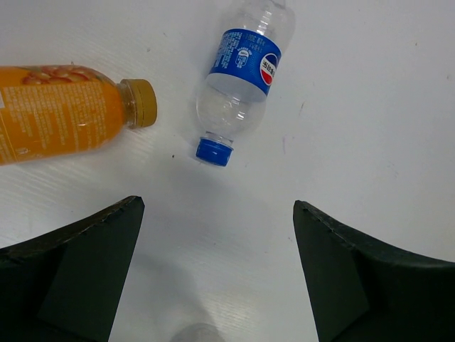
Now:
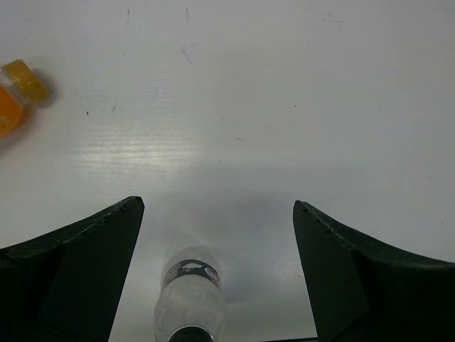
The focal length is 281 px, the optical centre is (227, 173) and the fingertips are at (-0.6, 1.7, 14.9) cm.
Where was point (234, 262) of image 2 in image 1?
out of view
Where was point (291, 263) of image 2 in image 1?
out of view
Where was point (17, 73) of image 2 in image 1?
[142, 94]
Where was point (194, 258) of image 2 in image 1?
out of view
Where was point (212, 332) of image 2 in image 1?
out of view
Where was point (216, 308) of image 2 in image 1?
out of view
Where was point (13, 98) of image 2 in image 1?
[123, 109]
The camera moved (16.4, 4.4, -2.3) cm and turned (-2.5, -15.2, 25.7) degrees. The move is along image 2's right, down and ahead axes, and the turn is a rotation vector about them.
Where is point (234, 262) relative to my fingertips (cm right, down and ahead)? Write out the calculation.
Same point in image 1: out of view, so can't triangulate
Depth ≈ 32.3 cm
Right of the camera = (x - centre x) · depth / focal length = (234 - 227) · 32.3 / 281 = 0.8 cm
Down from the camera = (y - centre y) · depth / focal length = (262 - 173) · 32.3 / 281 = 10.2 cm
From the fingertips = (right, down, depth) - fingertips = (0.8, 10.2, 32.3) - (-0.6, 1.7, 14.9) = (1.4, 8.5, 17.4) cm
Between the fingers? no
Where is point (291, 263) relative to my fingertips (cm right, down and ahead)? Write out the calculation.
Same point in image 1: out of view, so can't triangulate
Depth ≈ 33.2 cm
Right of the camera = (x - centre x) · depth / focal length = (291 - 227) · 33.2 / 281 = 7.6 cm
Down from the camera = (y - centre y) · depth / focal length = (263 - 173) · 33.2 / 281 = 10.6 cm
From the fingertips = (right, down, depth) - fingertips = (7.6, 10.6, 33.2) - (-0.6, 1.7, 14.9) = (8.2, 8.9, 18.3) cm
Between the fingers? no
